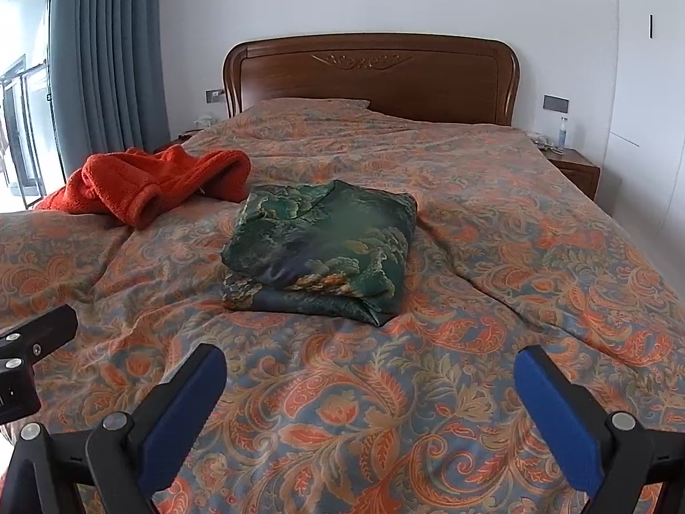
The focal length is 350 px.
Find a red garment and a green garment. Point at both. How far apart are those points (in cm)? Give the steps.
Red garment: at (132, 185), depth ~ 72.2 cm
Green garment: at (316, 250), depth ~ 49.7 cm
Offset in the image plane ~ 53.2 cm
Depth offset = 72.2 - 49.7 = 22.5 cm
Distance = sqrt(offset in the image plane**2 + depth offset**2) = sqrt(53.2**2 + 22.5**2) = 57.8 cm
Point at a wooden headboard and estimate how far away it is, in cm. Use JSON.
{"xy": [411, 76], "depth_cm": 169.9}
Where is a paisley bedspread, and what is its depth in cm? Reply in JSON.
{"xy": [351, 446], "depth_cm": 30.5}
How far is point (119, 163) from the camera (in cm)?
75.0
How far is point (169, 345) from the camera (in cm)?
42.3
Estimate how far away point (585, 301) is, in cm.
49.7
